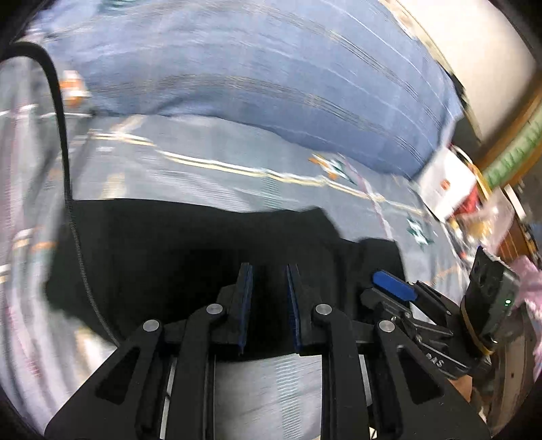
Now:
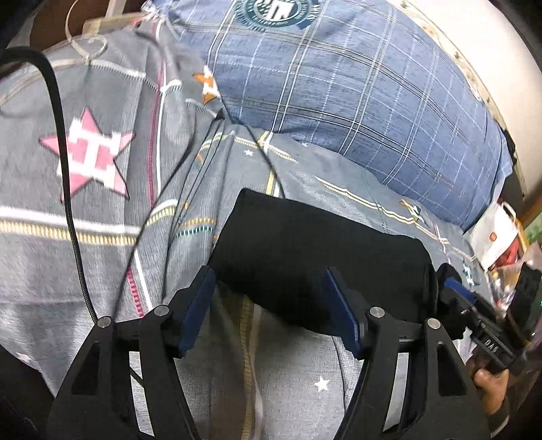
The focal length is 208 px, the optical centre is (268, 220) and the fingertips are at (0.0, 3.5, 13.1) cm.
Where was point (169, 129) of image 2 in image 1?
[21, 156]
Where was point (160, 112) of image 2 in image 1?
[15, 143]
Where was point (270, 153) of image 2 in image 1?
[121, 142]
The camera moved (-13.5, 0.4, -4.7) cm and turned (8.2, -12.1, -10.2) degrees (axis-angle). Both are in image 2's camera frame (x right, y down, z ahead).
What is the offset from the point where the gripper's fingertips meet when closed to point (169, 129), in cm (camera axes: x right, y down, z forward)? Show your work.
In image 1: (21, 156)
Lens distortion: too large to triangulate
Estimated depth ≈ 22.5 cm
Right of the camera ≈ -12.7 cm
Down from the camera ≈ -11.7 cm
Offset = (right, down, depth) - fingertips = (-12.7, -11.7, 22.5) - (0.0, 3.5, 13.1) = (-12.7, -15.2, 9.4) cm
If I closed now, would that point be between the fingertips? no
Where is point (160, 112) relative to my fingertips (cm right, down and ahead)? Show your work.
In image 1: (15, 143)
Lens distortion: too large to triangulate
Estimated depth ≈ 21.9 cm
Right of the camera ≈ -14.3 cm
Down from the camera ≈ -14.2 cm
Offset = (right, down, depth) - fingertips = (-14.3, -14.2, 21.9) - (0.0, 3.5, 13.1) = (-14.3, -17.7, 8.8) cm
If I closed now, would that point be between the fingertips? no
